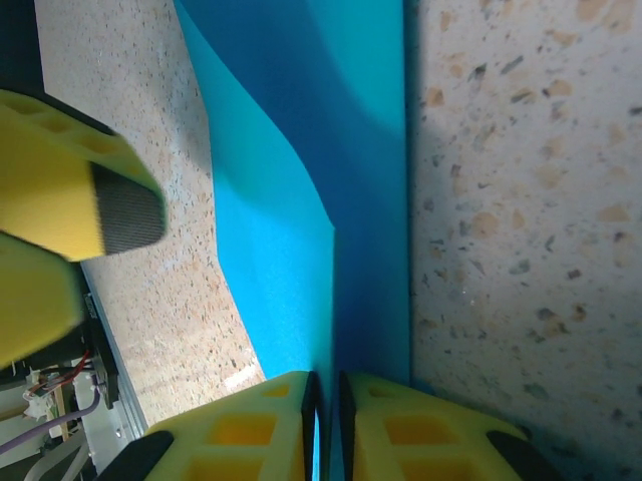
Prompt: For alignment with the blue paper sheet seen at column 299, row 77, what lateral step should the arm take?
Response: left 0.7 cm

Prompt: Give the along-axis distance from the fingertip plane to the blue paper sheet.
Response: 3.7 cm

Prompt: wrist camera vertical offset from the gripper axis to the blue paper sheet
Response: up 6.6 cm

